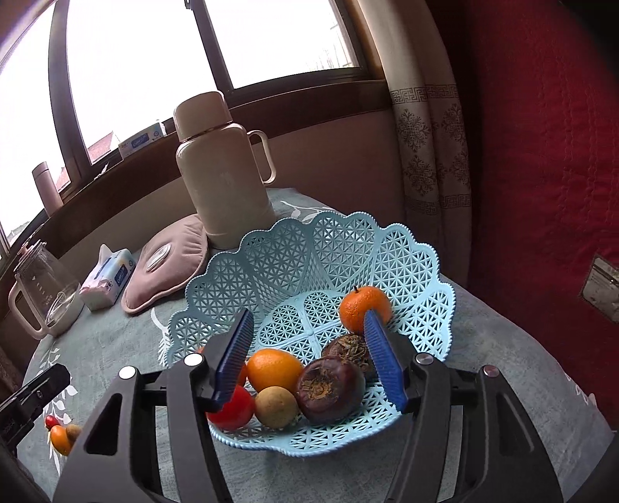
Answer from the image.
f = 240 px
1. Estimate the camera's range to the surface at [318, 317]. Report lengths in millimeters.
204 millimeters
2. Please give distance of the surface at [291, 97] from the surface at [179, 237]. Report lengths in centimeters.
48.2 centimeters
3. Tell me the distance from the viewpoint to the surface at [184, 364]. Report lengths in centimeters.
7.0 centimeters
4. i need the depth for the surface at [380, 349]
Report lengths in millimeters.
91 millimeters
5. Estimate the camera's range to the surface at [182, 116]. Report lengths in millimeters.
268 millimeters
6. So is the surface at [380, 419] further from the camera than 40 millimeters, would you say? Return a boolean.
True
